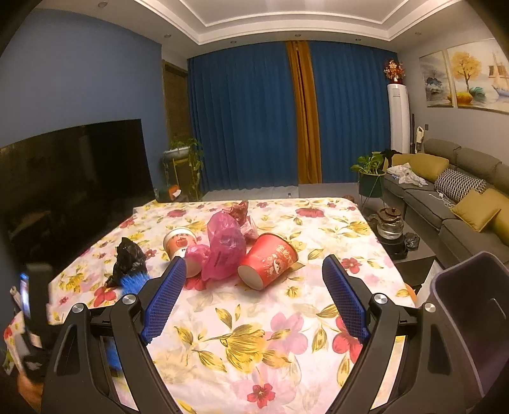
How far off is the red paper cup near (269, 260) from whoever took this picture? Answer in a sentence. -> Relative to the camera, the red paper cup near (269, 260) sits at a depth of 28.9 centimeters.
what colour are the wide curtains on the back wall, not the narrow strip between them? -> Blue
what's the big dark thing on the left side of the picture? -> It's a large flat-screen TV that's switched off.
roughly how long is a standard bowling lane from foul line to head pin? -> About 18 m (60 ft)
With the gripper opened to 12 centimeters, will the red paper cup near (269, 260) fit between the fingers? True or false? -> true
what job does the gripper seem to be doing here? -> Probably clearing rubbish off the table
